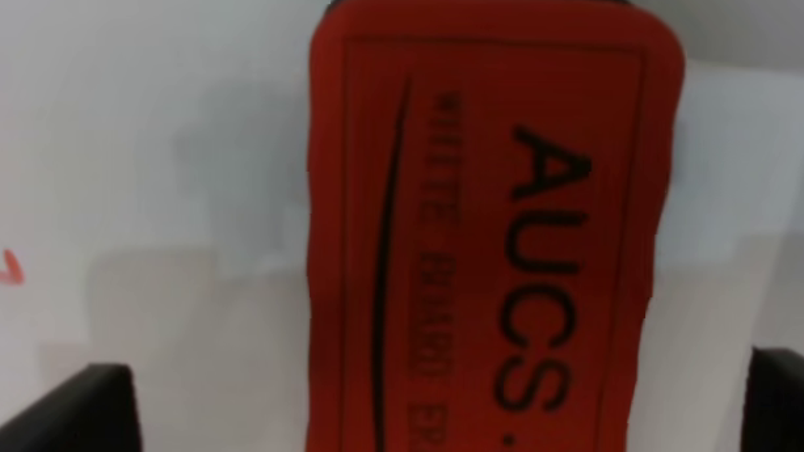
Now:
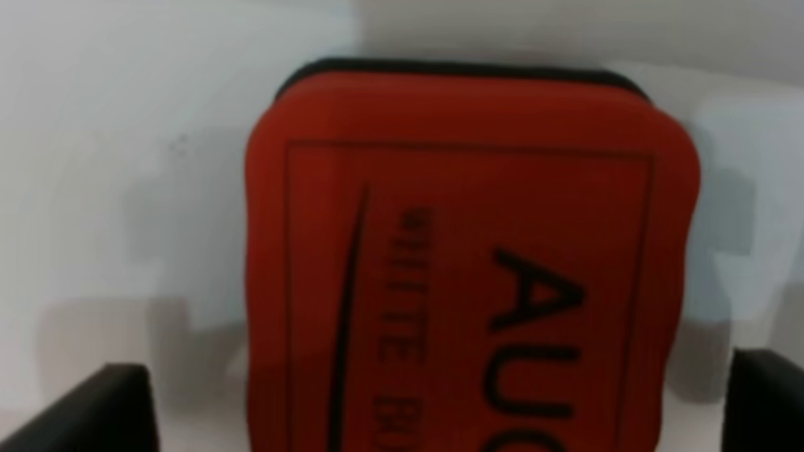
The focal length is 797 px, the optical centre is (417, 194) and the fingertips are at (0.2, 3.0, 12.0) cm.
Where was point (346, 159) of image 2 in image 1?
[393, 52]
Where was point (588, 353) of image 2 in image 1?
[593, 218]
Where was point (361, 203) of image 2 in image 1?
[405, 90]
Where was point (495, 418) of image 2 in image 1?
[515, 274]
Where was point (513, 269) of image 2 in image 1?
[530, 145]
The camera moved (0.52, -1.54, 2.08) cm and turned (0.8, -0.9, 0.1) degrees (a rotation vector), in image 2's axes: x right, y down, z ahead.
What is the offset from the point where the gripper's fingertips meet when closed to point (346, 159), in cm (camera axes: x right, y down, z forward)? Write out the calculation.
Match in image 1: (393, 52)
Lens distortion: small
With the camera's turn undone = (393, 52) rotated by (-0.8, 0.9, -0.1) degrees = (405, 64)
Shift in y = 64 - 159 = -95 px
Pixels from centre = 64 - 194 = -130 px
Depth = (focal length · move down - pixels from centre · move ahead) / shift = (797 · (-1.54) - (-130) · 2.08) / (-95) = (-1227.38 - (-270.4)) / (-95) = -956.98 / (-95) = 10.1 cm
Right of the camera = (x - centre x) · depth / focal length = (346 - 417) · 10.1 / 797 = -0.9 cm
Down from the camera = (y - centre y) · depth / focal length = (159 - 194) · 10.1 / 797 = -0.4 cm
Offset = (right, down, depth) - fingertips = (-0.9, -0.4, 10.1) - (0.2, 3.0, 12.0) = (-1.1, -3.4, -1.9) cm
Is that point where the fingertips would close? no
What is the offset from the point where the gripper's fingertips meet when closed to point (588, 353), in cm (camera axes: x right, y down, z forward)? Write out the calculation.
Match in image 1: (593, 218)
Lens distortion: small
With the camera's turn undone = (593, 218) rotated by (-0.8, 0.9, -0.1) degrees = (606, 229)
Shift in y = 229 - 353 = -124 px
Pixels from centre = 229 - 194 = 35 px
Depth = (focal length · move down - pixels from centre · move ahead) / shift = (797 · (-1.54) - 35 · 2.08) / (-124) = (-1227.38 - 72.8) / (-124) = -1300.18 / (-124) = 10.5 cm
Right of the camera = (x - centre x) · depth / focal length = (588 - 417) · 10.5 / 797 = 2.3 cm
Down from the camera = (y - centre y) · depth / focal length = (353 - 194) · 10.5 / 797 = 2.1 cm
Offset = (right, down, depth) - fingertips = (2.3, 2.1, 10.5) - (0.2, 3.0, 12.0) = (2.1, -0.9, -1.5) cm
Is that point where the fingertips would close? maybe
